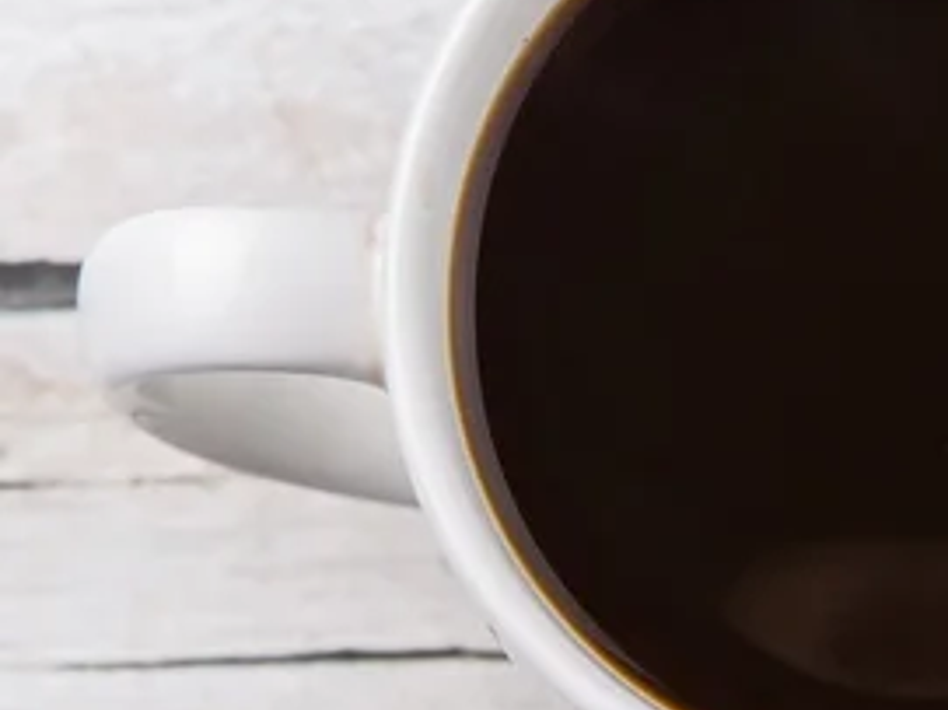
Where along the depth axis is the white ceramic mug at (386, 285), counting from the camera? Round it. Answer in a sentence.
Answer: From where the picture was taken, the white ceramic mug at (386, 285) is about 0.35 metres away.
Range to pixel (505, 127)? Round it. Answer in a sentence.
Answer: In camera coordinates, pixel (505, 127) has a depth of 0.36 metres.
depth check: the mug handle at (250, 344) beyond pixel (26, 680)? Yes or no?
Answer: No
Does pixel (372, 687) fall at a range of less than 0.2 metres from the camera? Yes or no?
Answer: No
